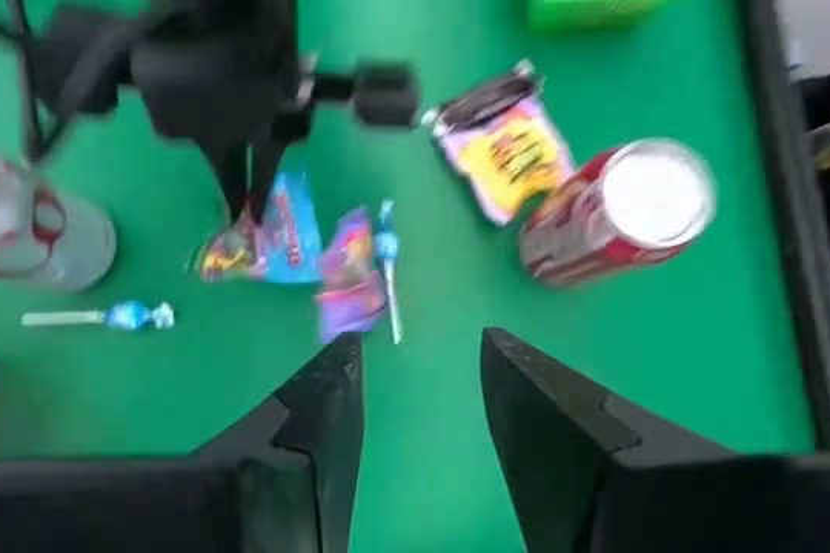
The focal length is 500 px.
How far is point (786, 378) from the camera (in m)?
0.346
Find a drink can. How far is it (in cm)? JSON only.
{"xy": [623, 208], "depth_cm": 23.8}
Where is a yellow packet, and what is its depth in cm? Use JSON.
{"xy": [504, 146], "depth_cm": 34.5}
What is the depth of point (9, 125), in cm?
37.1
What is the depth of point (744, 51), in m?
0.383
